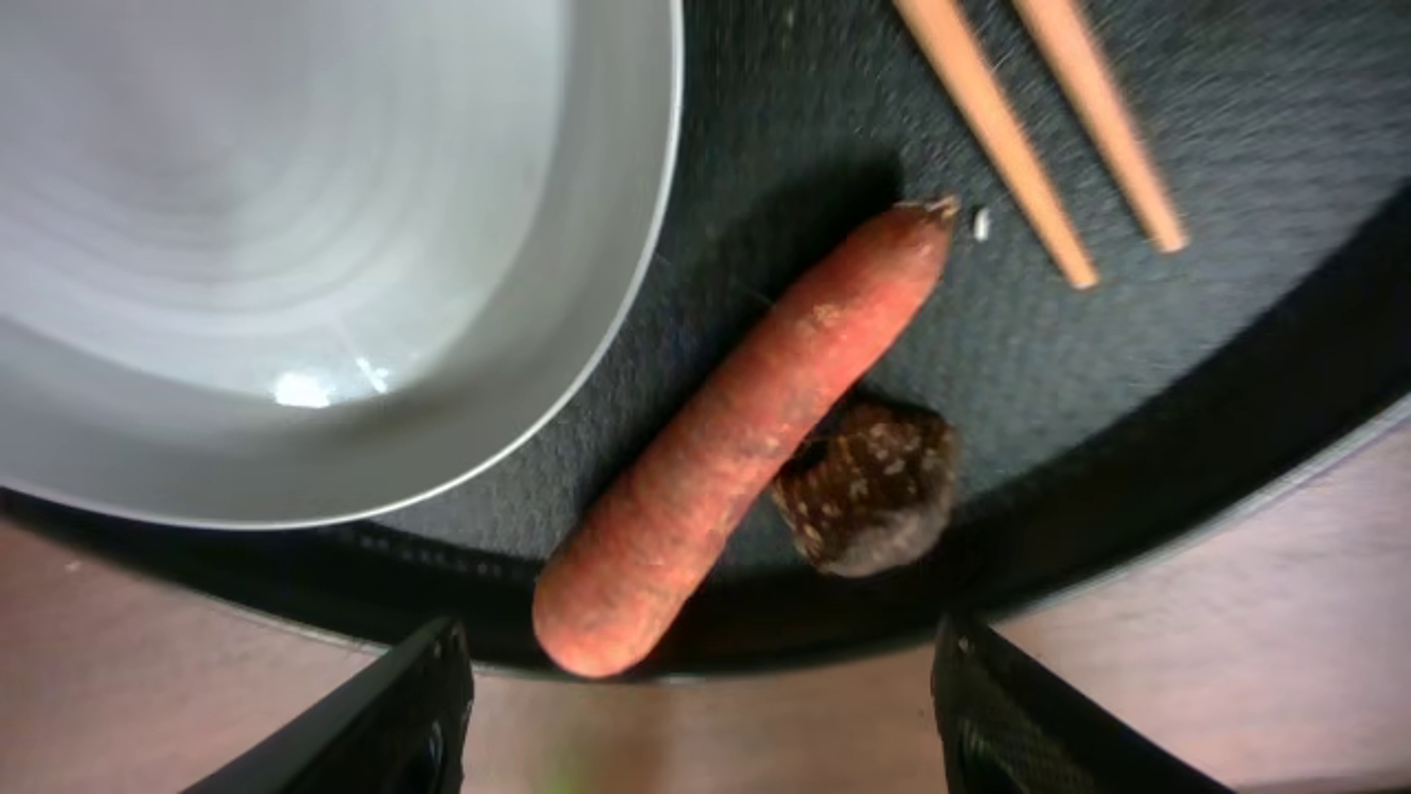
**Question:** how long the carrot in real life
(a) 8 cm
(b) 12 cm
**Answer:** (b) 12 cm

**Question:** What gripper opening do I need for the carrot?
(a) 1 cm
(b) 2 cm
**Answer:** (b) 2 cm

